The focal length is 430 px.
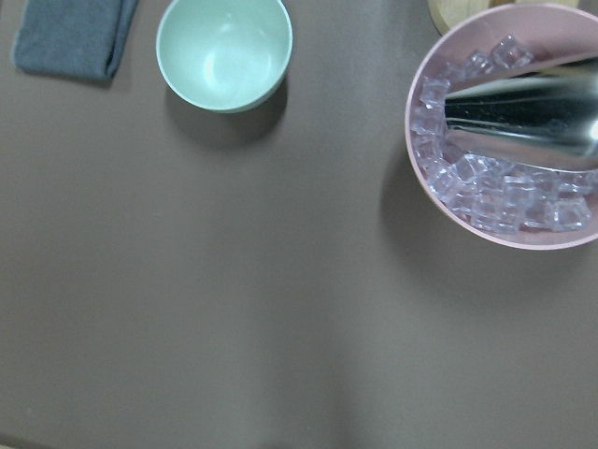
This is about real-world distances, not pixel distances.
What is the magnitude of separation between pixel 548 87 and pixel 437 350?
0.830ft

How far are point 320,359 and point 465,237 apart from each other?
0.19m

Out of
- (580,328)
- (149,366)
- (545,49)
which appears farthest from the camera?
(149,366)

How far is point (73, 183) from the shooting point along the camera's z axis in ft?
1.58

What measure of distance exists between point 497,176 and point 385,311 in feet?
0.54

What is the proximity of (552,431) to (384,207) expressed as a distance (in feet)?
0.87

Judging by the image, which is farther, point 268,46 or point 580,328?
point 268,46

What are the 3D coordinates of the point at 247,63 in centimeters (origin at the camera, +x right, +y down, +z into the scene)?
(-5.8, -17.4, 46.9)

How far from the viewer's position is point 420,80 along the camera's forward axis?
1.218 ft

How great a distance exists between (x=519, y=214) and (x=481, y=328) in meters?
0.12

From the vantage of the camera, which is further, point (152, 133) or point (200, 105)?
point (152, 133)

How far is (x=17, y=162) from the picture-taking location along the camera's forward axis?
0.49 m

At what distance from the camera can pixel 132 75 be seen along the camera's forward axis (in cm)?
48.4

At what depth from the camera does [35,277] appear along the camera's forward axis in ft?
1.56

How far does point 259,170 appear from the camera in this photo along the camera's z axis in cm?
45.9

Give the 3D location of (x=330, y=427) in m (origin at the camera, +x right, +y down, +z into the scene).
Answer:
(0.030, 0.203, 0.428)

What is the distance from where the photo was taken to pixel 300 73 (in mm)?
464

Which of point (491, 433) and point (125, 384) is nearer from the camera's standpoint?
point (491, 433)

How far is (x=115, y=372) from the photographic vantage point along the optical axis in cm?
45.6

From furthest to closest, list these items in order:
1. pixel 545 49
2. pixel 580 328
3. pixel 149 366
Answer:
pixel 149 366 → pixel 580 328 → pixel 545 49

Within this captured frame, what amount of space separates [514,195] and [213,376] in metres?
0.34

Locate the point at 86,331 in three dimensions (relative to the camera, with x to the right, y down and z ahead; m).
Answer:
(-0.230, 0.117, 0.464)

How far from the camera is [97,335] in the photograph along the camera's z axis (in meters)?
0.46
